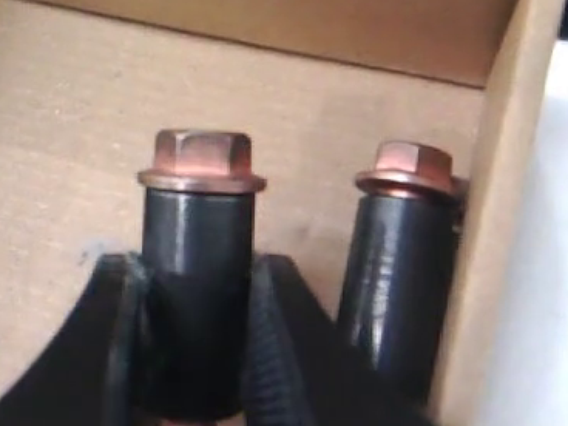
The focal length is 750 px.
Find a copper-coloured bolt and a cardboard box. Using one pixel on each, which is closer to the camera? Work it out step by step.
Copper-coloured bolt: at (412, 170), depth: about 13.9 cm
Cardboard box: at (23, 33), depth: about 19.5 cm
Depths: 13.9 < 19.5
Closer: copper-coloured bolt
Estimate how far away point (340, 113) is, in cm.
16.6
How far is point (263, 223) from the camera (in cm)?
16.1
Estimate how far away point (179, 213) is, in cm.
10.7
